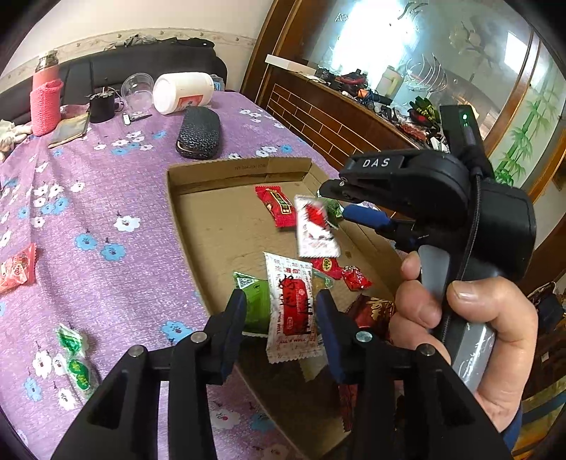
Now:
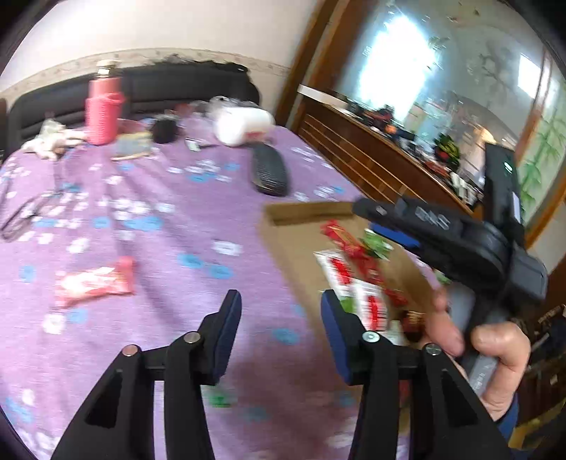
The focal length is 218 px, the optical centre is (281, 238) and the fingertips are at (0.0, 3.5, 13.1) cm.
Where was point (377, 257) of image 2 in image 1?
[328, 226]
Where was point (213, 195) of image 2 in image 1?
[130, 166]
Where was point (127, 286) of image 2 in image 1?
[28, 275]
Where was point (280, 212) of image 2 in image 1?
[192, 174]
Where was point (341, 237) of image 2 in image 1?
[278, 201]
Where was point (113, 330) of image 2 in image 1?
[21, 322]
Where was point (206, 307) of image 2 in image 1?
[92, 294]
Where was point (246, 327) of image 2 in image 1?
[130, 320]
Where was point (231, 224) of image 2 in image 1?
[139, 195]
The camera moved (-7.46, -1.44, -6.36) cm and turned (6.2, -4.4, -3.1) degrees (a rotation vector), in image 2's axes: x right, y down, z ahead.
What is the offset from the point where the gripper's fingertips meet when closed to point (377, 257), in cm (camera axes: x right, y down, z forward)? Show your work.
In image 1: (328, 226)
Lens distortion: too large to triangulate
Estimated depth ≈ 30.5 cm
Right of the camera ≈ 14.5 cm
Down from the camera ≈ 3.0 cm
Offset = (right, down, depth) - fingertips = (14.5, 3.0, 30.5) - (0.0, 3.5, 13.1) = (14.5, -0.5, 17.4) cm
Between the fingers? no
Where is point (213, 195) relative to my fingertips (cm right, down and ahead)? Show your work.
In image 1: (130, 166)
Lens distortion: too large to triangulate
Estimated depth ≈ 30.9 cm
Right of the camera ≈ -10.1 cm
Down from the camera ≈ -6.4 cm
Offset = (right, down, depth) - fingertips = (-10.1, -6.4, 30.9) - (0.0, 3.5, 13.1) = (-10.1, -9.9, 17.8) cm
Between the fingers? no
